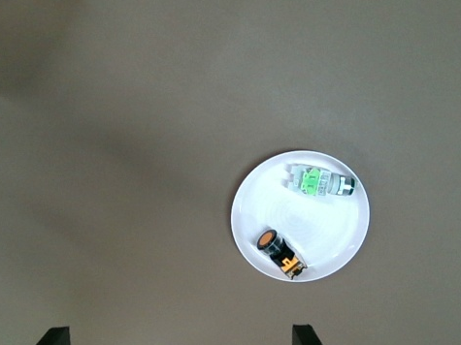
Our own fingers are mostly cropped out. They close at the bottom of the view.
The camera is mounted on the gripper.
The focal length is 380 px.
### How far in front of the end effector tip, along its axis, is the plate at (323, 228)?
35.5 centimetres.

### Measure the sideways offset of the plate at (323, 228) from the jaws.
Right: 17.7 centimetres.

